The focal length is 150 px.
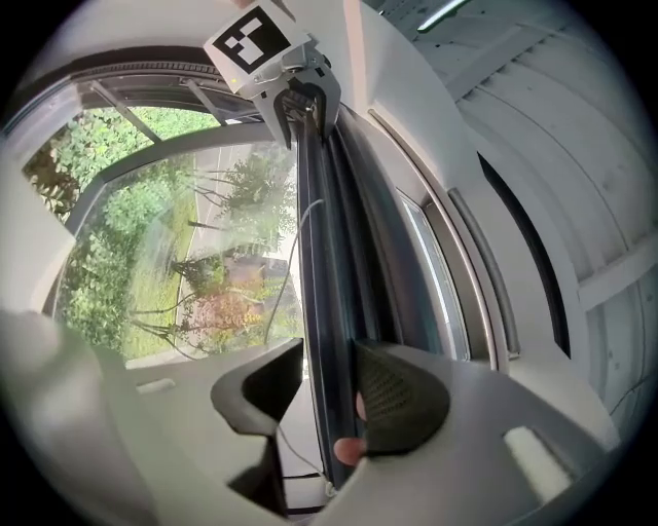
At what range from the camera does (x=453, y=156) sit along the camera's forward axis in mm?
430

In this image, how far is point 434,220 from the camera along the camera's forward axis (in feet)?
2.16

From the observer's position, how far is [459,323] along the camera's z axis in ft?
1.61

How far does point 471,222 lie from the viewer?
1.706ft

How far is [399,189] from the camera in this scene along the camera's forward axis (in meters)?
0.61

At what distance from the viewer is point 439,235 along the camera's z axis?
63.4 centimetres

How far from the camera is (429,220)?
2.244 feet

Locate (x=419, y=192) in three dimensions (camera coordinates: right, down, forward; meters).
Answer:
(0.431, -0.334, 0.632)

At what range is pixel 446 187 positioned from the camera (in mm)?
579

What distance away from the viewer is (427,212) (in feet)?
2.28

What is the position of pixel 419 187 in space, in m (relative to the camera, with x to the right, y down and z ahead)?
(0.415, -0.345, 0.604)

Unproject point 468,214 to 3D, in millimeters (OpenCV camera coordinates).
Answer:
(617, -219, 534)

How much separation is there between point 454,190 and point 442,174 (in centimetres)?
14.3
